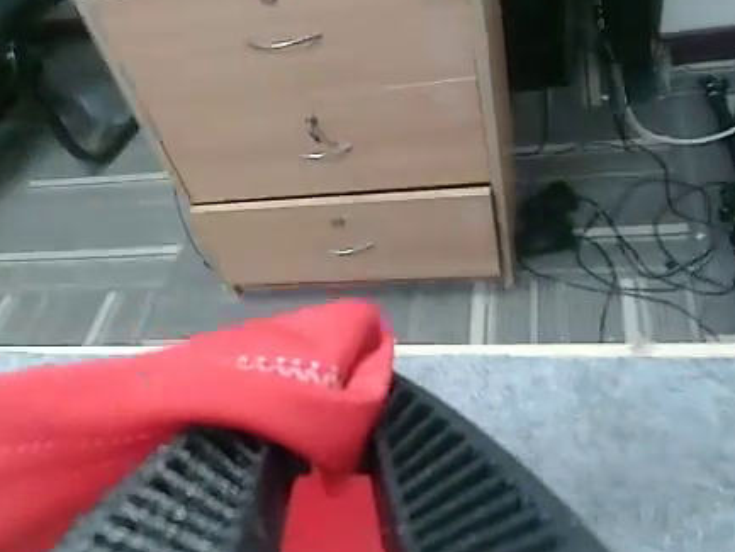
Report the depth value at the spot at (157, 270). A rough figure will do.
about 157 cm
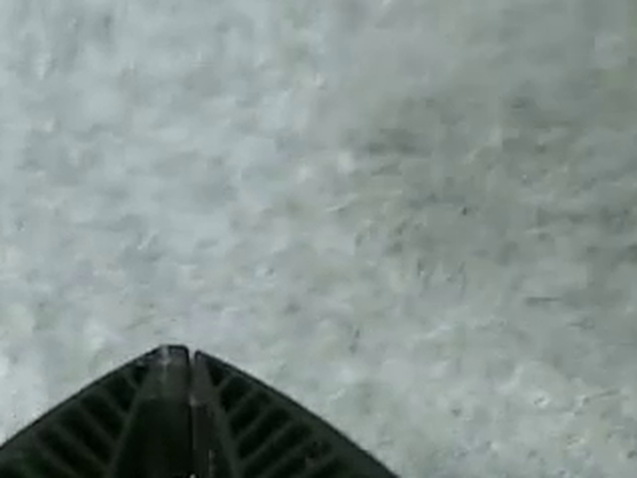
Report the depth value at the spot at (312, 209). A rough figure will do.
about 19 cm
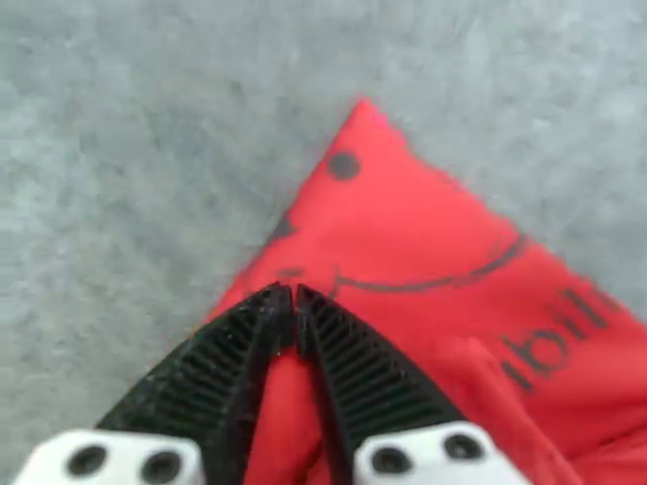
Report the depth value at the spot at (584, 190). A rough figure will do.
about 16 cm
